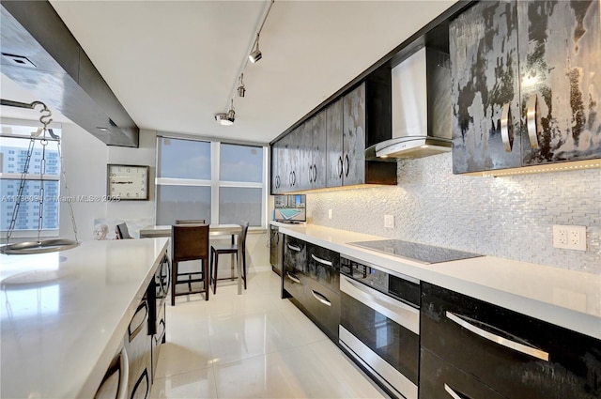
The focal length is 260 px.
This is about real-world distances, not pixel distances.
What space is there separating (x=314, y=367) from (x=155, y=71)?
269 centimetres

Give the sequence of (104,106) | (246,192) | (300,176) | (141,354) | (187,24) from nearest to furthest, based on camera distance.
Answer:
(141,354)
(187,24)
(104,106)
(300,176)
(246,192)

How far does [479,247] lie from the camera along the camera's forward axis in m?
1.61

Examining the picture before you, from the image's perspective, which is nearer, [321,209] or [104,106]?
[104,106]

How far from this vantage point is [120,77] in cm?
228

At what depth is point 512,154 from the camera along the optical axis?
121 cm

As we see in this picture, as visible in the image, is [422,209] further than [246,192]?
No

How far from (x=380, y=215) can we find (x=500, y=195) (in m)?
1.06

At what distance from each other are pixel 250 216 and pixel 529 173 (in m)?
4.01

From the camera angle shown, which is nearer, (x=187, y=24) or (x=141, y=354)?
(x=141, y=354)

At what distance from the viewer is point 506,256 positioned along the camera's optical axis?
147cm

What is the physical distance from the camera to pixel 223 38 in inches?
67.9

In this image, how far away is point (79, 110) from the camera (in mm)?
2365

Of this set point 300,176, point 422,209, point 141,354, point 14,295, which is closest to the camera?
point 14,295

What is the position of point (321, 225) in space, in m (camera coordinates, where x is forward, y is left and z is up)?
(3.56, -0.29, -0.36)

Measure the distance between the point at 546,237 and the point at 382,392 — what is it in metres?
1.33

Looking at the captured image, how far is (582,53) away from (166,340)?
3.18 meters

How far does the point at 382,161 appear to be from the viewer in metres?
2.24

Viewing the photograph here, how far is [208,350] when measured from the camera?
7.00ft

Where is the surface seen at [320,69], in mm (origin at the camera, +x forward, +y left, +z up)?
(2111, -165, 1068)

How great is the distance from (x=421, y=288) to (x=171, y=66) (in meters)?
2.39

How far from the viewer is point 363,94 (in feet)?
7.25

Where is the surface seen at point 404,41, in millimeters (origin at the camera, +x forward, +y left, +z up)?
(1757, -706, 1074)
